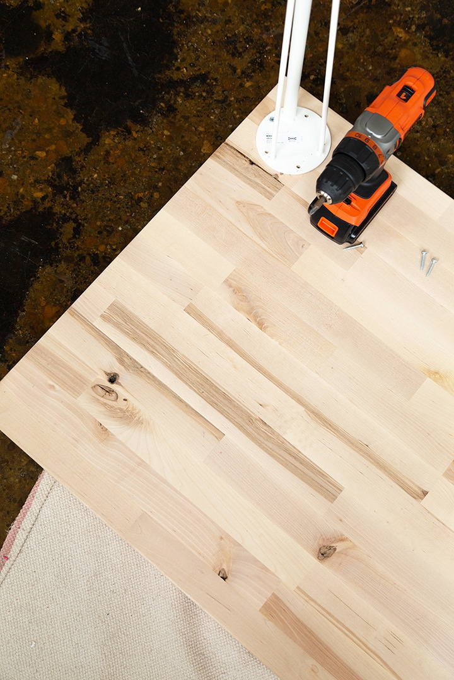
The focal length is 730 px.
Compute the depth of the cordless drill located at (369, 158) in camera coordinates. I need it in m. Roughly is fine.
It's about 0.77 m away.

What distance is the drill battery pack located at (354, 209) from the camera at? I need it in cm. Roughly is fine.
It's about 83 cm away.

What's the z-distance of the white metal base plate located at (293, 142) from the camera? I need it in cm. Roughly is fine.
Close to 88 cm.

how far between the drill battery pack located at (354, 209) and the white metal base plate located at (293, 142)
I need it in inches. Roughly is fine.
About 5 in apart.

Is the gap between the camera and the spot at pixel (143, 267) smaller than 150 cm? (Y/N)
Y

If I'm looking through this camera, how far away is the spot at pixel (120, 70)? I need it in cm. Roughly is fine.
I'd estimate 115 cm.

